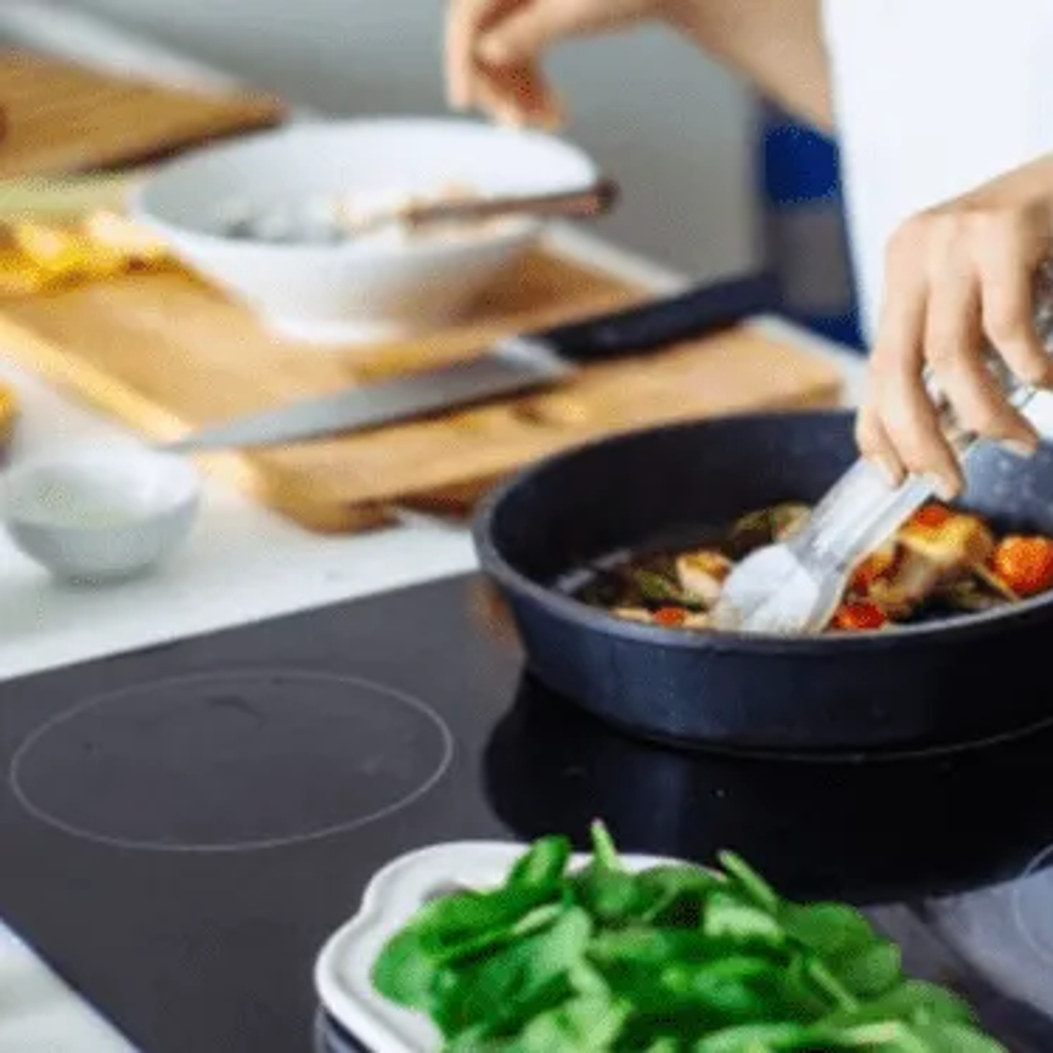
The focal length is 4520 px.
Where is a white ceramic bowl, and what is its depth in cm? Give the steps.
Location: (356, 266)
Opposite edges: (153, 232), (592, 181)
Size in the image = √((592 - 153)² + (232 - 181)²) = 442 px
Actual size ≈ 21.7 cm
Depth = focal length × actual size / size in the image = 4520 × 21.7 / 442 = 221.9 cm
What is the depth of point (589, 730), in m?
1.723
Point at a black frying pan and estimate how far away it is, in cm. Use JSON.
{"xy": [908, 660], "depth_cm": 166.0}
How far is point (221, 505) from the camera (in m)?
1.976
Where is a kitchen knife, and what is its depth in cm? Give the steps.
Location: (494, 370)
Opposite edges: (167, 449), (775, 291)
Size in the image = √((775 - 167)² + (449 - 291)²) = 628 px
Actual size ≈ 28.8 cm
Depth = focal length × actual size / size in the image = 4520 × 28.8 / 628 = 207.3 cm
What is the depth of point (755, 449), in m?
1.884
